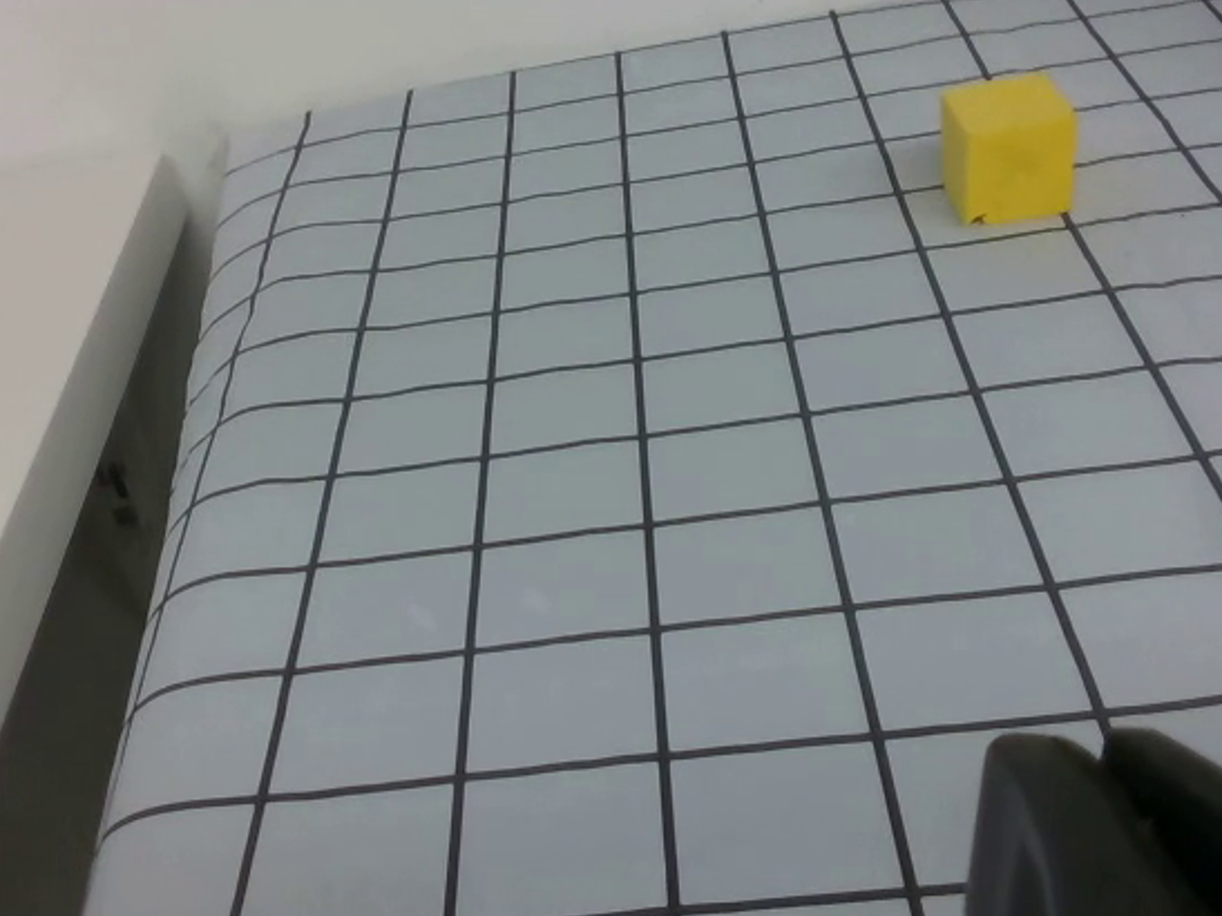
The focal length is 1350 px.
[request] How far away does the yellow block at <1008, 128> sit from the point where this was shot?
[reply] 43.3 cm
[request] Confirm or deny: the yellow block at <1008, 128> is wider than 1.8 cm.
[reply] yes
